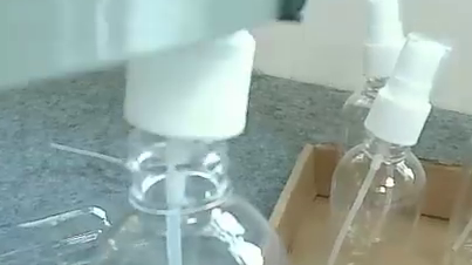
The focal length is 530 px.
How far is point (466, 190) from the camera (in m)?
0.277
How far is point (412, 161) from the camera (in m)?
0.229
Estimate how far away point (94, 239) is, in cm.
34.0
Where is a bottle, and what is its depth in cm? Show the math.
Location: (380, 176)
Edge pixels: (336, 168), (424, 183)
Size in pixels = √((424 - 336)² + (183 - 168)²) = 89 px
Physical size ≈ 3.9 cm
Distance from the camera = focal length · physical size / size in pixels = 530 · 3.9 / 89 = 23.2 cm
